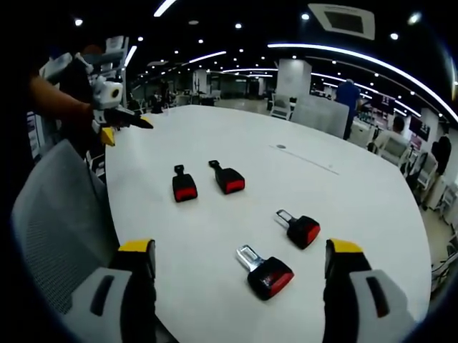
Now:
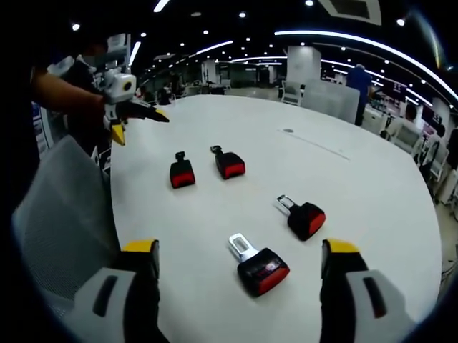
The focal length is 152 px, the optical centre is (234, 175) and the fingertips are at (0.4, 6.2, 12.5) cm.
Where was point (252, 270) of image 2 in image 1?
[263, 276]
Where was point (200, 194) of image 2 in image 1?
[203, 208]
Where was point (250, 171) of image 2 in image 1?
[248, 186]
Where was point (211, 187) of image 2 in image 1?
[213, 201]
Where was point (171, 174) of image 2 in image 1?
[174, 188]
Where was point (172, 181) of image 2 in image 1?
[175, 195]
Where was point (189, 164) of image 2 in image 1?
[191, 179]
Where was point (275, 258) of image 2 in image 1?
[281, 265]
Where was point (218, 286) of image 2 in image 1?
[230, 293]
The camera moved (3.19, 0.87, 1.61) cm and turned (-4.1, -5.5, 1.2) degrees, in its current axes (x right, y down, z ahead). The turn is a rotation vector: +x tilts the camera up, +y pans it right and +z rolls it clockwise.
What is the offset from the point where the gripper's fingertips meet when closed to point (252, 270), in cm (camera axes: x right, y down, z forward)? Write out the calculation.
Match in image 1: (263, 276)
Lens distortion: too large to triangulate
Depth by eye ≈ 13.8 cm
Right of the camera ≈ 1.9 cm
Down from the camera ≈ 10.1 cm
Offset = (right, down, depth) - fingertips = (1.9, 10.1, 13.8) - (0.4, 6.2, 12.5) = (1.5, 3.9, 1.3) cm
Is that point where the fingertips would close? no
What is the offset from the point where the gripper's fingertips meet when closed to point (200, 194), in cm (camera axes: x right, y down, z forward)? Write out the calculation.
Match in image 1: (203, 208)
Lens distortion: small
With the camera's turn undone = (203, 208) rotated by (4.1, 5.5, -1.2) degrees = (219, 197)
Shift in x = 219 - 200 = 19 px
Pixels from centre = 219 - 234 = -15 px
Depth = (focal length × move right - pixels from centre × move ahead) / shift = (152 × 3.19 - (-15) × 1.61) / 19 = (484.88 - (-24.15)) / 19 = 509.03 / 19 = 26.8 cm
Right of the camera = (x - centre x) × depth / focal length = (200 - 234) × 26.8 / 152 = -6.0 cm
Down from the camera = (y - centre y) × depth / focal length = (194 - 175) × 26.8 / 152 = 3.4 cm
Offset = (right, down, depth) - fingertips = (-6.0, 3.4, 26.8) - (0.4, 6.2, 12.5) = (-6.4, -2.8, 14.3) cm
Is that point where the fingertips would close? no
